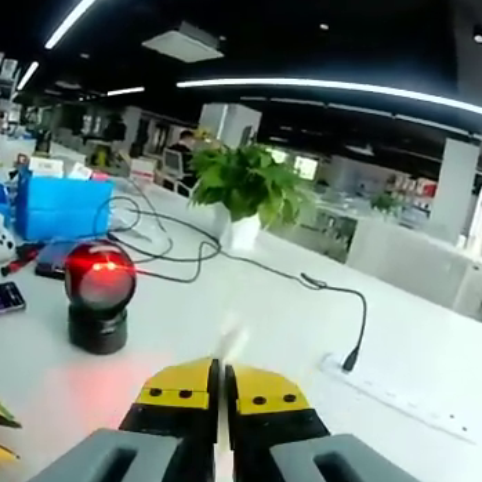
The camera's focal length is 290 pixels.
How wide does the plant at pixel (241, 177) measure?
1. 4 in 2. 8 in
2

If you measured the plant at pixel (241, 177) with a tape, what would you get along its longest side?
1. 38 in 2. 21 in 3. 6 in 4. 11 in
4

